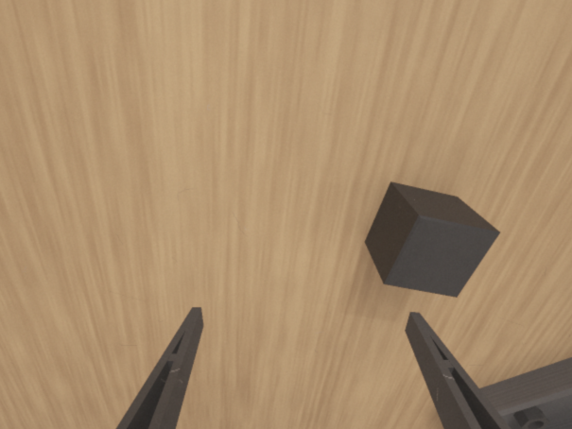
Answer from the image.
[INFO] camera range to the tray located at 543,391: 19.5 centimetres
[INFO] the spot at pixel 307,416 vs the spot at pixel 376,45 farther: the spot at pixel 307,416
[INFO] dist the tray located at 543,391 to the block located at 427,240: 16.6 centimetres
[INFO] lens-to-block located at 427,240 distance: 11.5 centimetres
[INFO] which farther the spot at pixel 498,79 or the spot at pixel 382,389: the spot at pixel 382,389
